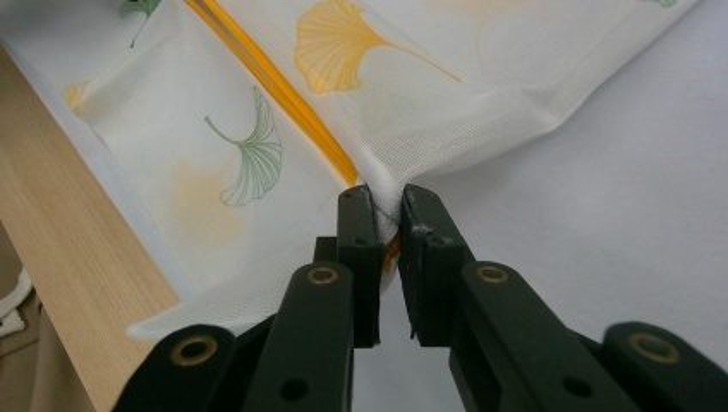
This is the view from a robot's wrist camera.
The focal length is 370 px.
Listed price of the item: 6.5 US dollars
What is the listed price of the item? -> 6.5 US dollars
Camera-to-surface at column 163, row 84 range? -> 20.5 cm
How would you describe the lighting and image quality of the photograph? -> The lighting is soft and somewhat dim, and the image is reasonably clear with slight softness.
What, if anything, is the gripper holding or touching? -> The gripper is pinching a white, leaf-patterned fabric item near the end of its yellow strip.
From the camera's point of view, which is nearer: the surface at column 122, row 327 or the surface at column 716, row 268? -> The surface at column 716, row 268
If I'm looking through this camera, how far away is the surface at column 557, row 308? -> 12.7 cm
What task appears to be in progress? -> The gripper appears to be grasping and handling a soft item that resembles a zippered pouch.
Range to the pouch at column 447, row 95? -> 14.6 cm
